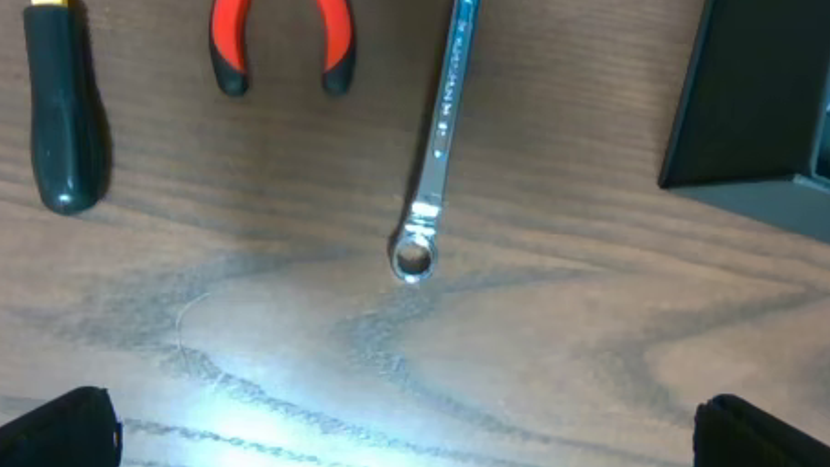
**Looking from the camera, where would a wedge on the screwdriver near 68,141 stop it from drifting sideways into the wrench near 415,238, right or left?**
Right

**Using pixel coordinates with the origin at the top-left corner, does the screwdriver near 68,141 have a smaller x value than the wrench near 415,238?**
Yes

**If the photo is cropped starting at the upper edge, would the wrench near 415,238 be removed before the screwdriver near 68,141?**
No

